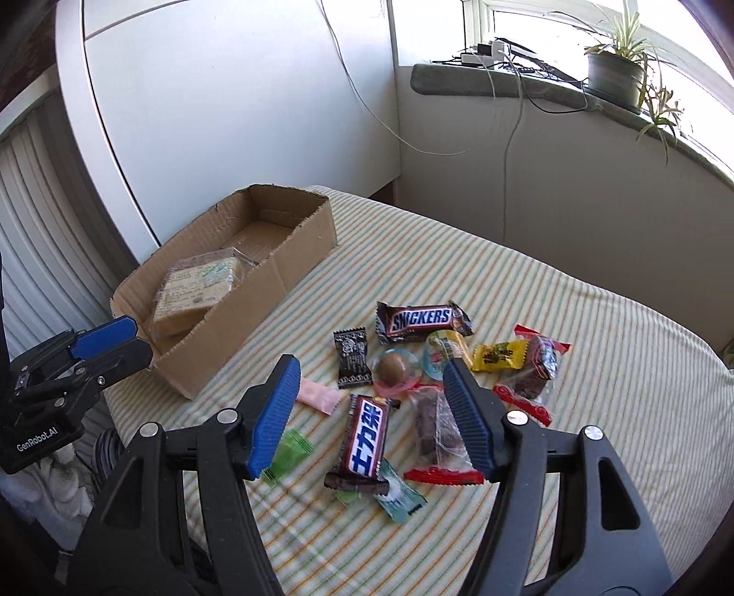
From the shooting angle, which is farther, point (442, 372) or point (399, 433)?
point (442, 372)

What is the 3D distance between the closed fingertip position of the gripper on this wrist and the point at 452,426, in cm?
7.9

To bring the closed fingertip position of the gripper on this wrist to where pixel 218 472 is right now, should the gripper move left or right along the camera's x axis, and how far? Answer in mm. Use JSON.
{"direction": "left", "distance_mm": 37}

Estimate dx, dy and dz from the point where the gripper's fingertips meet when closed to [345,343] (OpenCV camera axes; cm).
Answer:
(-2.2, 0.9, 10.7)

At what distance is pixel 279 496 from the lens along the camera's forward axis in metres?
0.153

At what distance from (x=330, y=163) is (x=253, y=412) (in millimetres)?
540

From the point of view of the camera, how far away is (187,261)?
27.5 cm

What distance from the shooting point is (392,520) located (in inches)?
5.50

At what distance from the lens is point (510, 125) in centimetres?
46.4

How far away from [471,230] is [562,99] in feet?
1.374

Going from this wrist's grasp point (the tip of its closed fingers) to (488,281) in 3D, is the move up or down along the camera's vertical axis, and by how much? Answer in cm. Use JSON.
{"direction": "up", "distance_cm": 4.4}

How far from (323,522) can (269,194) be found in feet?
1.239

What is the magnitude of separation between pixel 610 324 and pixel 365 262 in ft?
0.934

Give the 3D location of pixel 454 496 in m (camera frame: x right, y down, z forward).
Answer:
(0.058, 0.140, 0.146)

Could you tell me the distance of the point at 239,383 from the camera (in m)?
0.221

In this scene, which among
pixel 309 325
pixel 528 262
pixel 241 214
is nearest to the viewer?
pixel 309 325

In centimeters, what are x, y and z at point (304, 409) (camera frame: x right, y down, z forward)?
(-5.0, 9.3, 20.1)

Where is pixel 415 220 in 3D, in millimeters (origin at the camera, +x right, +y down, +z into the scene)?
(61, -91, 361)

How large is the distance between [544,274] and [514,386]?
0.512 ft

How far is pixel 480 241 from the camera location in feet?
1.051

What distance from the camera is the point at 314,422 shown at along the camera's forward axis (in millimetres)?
194

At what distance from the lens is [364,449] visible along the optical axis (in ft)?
0.527

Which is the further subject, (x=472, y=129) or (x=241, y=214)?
(x=472, y=129)

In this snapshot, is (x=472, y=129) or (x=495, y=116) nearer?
(x=495, y=116)

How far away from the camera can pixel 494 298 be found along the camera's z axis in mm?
261

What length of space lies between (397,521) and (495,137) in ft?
2.151

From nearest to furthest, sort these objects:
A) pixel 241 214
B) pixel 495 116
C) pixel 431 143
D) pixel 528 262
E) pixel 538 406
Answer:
pixel 538 406, pixel 528 262, pixel 241 214, pixel 495 116, pixel 431 143
